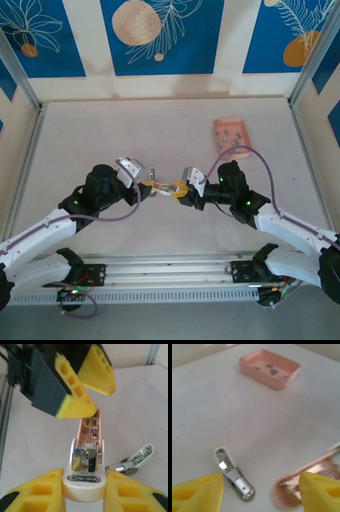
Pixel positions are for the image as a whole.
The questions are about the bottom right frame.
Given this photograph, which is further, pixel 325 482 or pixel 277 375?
pixel 277 375

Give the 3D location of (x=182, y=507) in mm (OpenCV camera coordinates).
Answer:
(-30, 32, 56)

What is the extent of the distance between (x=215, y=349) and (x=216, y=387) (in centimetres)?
26.3

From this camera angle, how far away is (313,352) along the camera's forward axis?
0.613 m

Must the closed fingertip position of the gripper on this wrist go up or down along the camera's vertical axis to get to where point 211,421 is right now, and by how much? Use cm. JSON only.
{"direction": "up", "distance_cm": 5.2}

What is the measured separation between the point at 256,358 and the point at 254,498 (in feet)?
1.568

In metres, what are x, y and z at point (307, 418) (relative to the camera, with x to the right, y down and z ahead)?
(0.136, -0.024, 0.362)

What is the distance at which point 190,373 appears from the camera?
1.566ft

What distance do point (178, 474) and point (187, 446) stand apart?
0.061 metres

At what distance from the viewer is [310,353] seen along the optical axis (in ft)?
1.993

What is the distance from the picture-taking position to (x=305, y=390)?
0.436 meters

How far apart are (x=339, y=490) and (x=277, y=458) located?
22.2 cm

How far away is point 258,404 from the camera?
39.1cm

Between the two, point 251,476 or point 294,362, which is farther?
point 294,362

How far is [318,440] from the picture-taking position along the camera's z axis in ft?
1.053

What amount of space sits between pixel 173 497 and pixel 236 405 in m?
0.334

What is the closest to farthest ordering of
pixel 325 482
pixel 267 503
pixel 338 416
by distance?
pixel 325 482
pixel 267 503
pixel 338 416

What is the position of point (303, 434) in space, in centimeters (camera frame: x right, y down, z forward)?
(11.6, 1.6, 33.0)

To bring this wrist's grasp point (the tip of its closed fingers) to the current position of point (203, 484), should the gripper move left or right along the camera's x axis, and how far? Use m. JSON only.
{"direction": "left", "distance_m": 0.031}

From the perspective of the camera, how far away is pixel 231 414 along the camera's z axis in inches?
14.26

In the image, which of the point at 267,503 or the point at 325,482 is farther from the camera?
the point at 267,503

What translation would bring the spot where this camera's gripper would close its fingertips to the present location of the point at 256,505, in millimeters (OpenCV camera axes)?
(-2, 98, 142)

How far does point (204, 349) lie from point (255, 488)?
22.02 inches

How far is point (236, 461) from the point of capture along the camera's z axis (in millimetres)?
283

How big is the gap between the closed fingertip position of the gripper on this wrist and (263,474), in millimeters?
184

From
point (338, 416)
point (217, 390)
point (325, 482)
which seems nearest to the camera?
point (325, 482)

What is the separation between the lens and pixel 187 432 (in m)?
0.324
